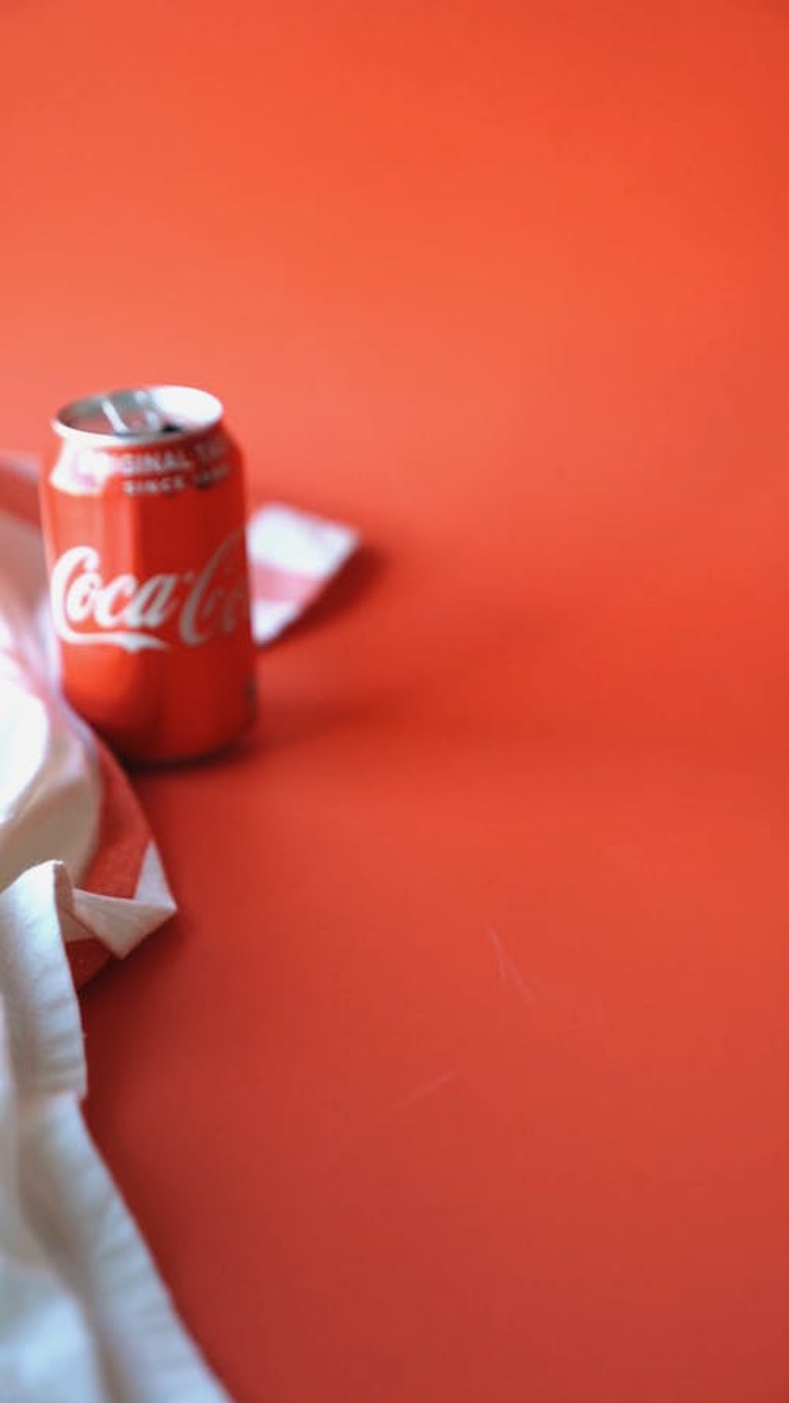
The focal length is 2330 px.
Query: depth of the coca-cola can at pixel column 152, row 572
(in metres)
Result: The camera is 0.729 m from the coca-cola can at pixel column 152, row 572.
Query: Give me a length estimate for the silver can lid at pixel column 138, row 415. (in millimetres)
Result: I'd guess 55 mm.
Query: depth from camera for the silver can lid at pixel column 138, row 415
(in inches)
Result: The silver can lid at pixel column 138, row 415 sits about 29.8 in away.
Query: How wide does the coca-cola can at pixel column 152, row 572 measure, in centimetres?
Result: Around 6.1 cm, I'd say.
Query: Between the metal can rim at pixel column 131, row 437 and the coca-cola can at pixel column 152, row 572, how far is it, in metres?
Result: About 0.043 m apart.
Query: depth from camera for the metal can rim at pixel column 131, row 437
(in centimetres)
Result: Approximately 71.7 cm.
